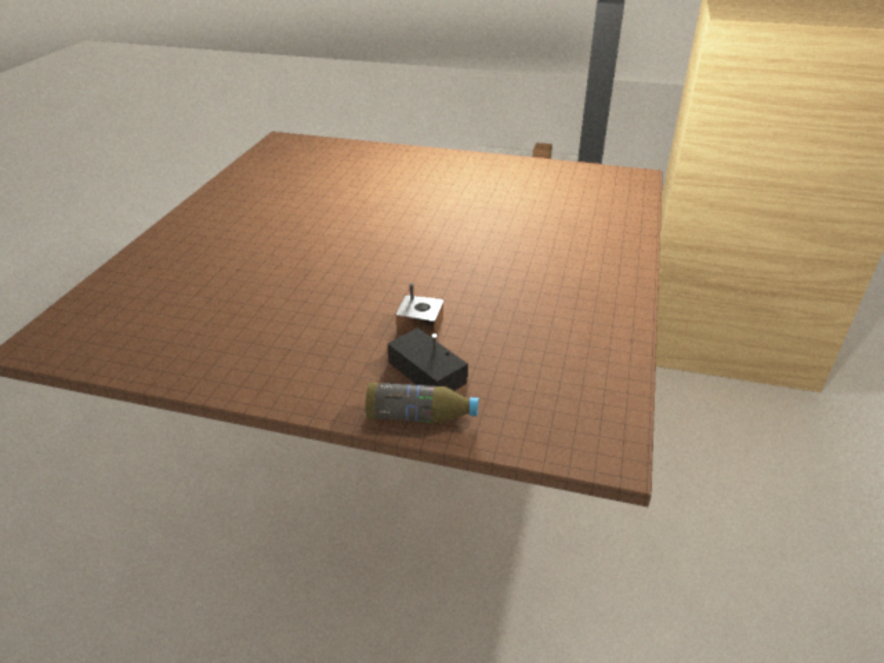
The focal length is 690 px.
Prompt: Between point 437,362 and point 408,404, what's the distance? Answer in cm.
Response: 11.5

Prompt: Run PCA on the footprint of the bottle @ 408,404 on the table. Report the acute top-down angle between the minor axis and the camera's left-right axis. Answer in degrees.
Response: 84

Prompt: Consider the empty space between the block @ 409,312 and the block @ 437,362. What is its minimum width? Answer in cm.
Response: 2.8

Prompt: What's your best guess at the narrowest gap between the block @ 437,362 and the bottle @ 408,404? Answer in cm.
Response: 1.0

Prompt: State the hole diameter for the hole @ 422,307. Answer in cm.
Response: 3.3

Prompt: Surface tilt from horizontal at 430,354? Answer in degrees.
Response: 2

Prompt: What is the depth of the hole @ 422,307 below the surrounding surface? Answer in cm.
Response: 1.7

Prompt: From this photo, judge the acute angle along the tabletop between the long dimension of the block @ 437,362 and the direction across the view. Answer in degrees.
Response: 49

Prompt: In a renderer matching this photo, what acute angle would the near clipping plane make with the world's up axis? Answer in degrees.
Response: 37

